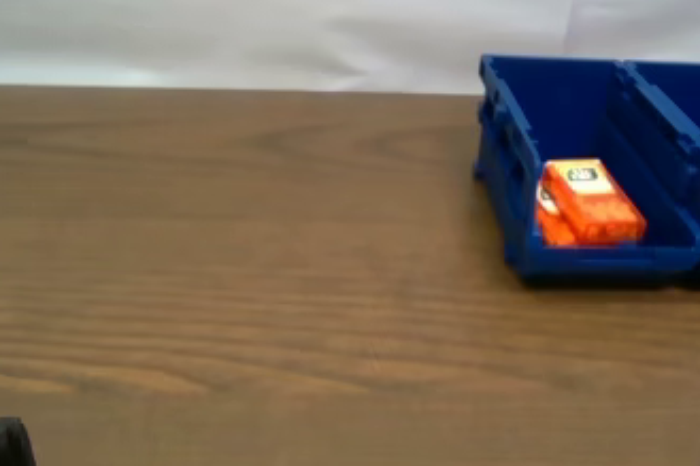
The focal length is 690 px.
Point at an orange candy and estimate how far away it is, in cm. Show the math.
Location: (586, 198)
Edge pixels: (559, 159), (620, 241)
Apparent span = sqrt((620 - 559)^2 + (241 - 159)^2) = 102 px
Actual span ≈ 6.1 cm
Depth = focal length * actual span / apparent span = 690 * 6.1 / 102 = 41.3 cm
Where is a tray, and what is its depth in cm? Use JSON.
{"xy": [688, 262], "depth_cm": 36.9}
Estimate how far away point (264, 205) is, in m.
0.454
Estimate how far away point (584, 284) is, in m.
0.396
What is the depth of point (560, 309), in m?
0.377
